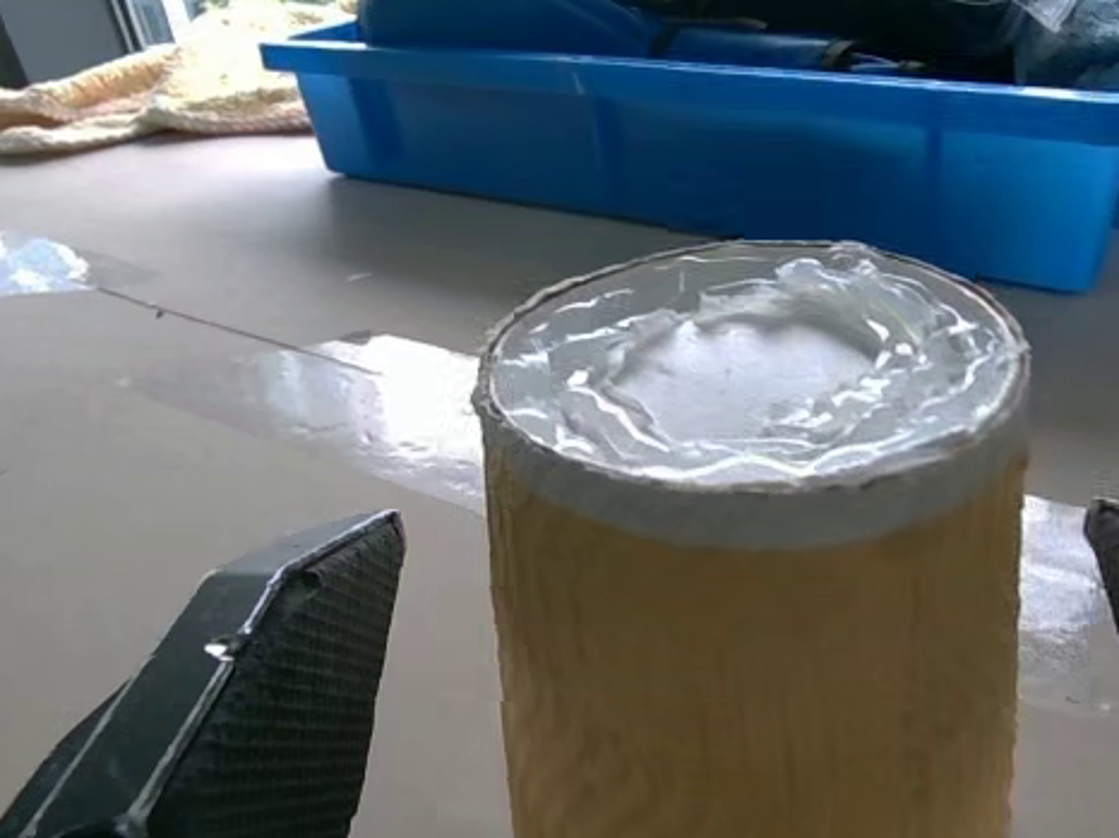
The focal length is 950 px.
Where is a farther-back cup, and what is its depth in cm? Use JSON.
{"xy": [752, 649], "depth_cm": 8.4}
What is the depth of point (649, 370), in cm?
10.0
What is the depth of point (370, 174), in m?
0.416
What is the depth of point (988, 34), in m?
0.293
